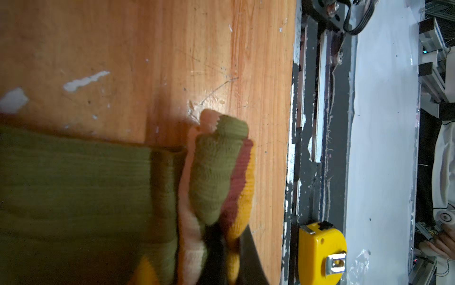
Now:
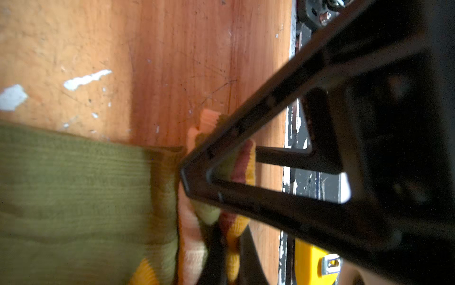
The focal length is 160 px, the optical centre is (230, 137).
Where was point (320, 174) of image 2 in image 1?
[325, 172]
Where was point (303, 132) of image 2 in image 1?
[308, 130]
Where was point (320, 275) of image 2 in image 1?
[323, 275]
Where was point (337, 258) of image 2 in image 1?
[342, 258]
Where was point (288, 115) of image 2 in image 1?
[293, 113]
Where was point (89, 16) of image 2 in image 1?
[86, 16]
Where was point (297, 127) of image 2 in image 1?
[302, 125]
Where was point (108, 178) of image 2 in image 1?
[108, 178]
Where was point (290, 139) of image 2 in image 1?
[294, 137]
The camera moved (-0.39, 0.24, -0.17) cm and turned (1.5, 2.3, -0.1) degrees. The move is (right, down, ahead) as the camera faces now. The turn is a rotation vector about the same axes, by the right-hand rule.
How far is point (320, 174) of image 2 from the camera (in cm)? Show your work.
Same point in image 1: (325, 172)
Lens distortion: small
With the camera's turn undone = (325, 172) rotated by (-1.5, -2.3, 0.1) degrees = (317, 176)
Disparity in x = 317 − 320 = -3 px, too small to triangulate
Depth ≈ 19.3 cm
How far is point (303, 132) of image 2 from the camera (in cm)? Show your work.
Same point in image 1: (308, 130)
Lens distortion: small
With the camera's turn undone = (308, 130) rotated by (-1.5, -2.3, 0.1) degrees = (300, 134)
Disparity in x = 300 − 303 = -3 px, too small to triangulate
Depth ≈ 18.0 cm
